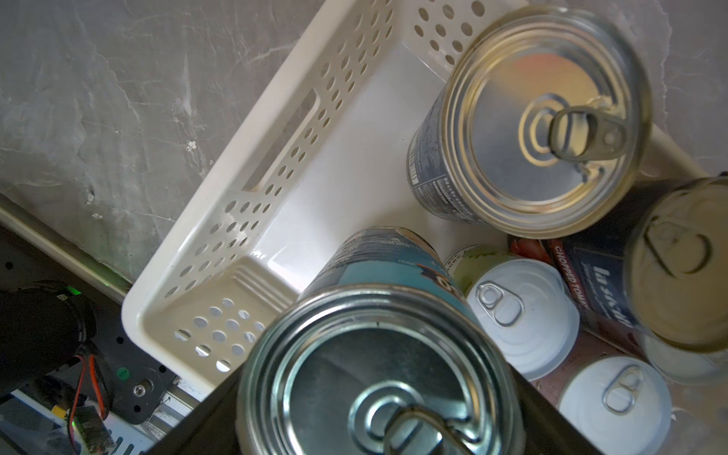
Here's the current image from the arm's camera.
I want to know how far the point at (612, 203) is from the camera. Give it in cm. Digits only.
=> 11.0
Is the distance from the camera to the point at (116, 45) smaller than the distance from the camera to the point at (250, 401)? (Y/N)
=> N.
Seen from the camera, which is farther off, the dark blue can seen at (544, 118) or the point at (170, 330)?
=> point at (170, 330)
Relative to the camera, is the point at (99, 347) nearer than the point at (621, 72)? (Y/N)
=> N.
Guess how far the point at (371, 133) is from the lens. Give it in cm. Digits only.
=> 21.2
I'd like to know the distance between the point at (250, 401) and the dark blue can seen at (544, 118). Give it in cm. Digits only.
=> 14.3
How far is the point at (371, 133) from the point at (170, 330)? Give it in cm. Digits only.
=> 18.5
